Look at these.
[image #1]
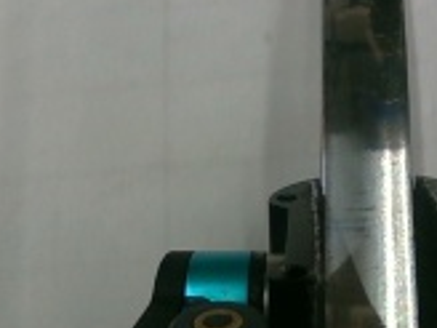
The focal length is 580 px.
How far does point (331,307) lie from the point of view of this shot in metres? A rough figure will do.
0.08
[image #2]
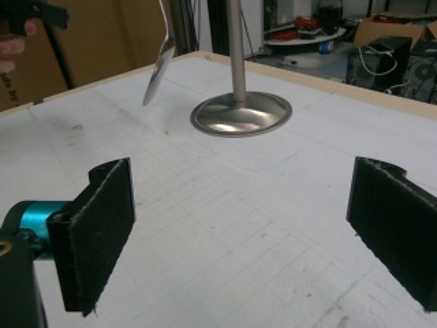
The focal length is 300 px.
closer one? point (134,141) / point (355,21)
point (134,141)
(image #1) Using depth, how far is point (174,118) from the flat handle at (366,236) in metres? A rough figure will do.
0.06
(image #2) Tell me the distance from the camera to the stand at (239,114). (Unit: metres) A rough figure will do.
0.42
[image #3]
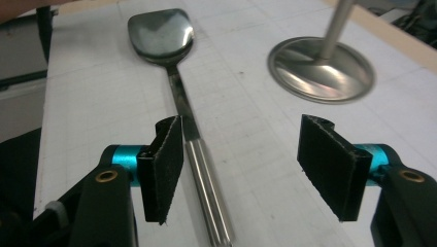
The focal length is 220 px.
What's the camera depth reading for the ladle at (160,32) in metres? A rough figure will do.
0.33
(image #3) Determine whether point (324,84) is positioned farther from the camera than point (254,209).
Yes.
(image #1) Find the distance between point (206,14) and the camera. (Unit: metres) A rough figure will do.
0.14
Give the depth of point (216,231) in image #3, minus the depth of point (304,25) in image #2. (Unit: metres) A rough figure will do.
-2.63
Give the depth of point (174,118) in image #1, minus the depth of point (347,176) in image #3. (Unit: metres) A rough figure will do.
0.06
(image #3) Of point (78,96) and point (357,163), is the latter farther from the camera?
No.
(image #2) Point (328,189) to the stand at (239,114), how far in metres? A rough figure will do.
0.18
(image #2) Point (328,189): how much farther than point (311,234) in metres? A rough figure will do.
0.04
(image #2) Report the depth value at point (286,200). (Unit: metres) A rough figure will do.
0.28
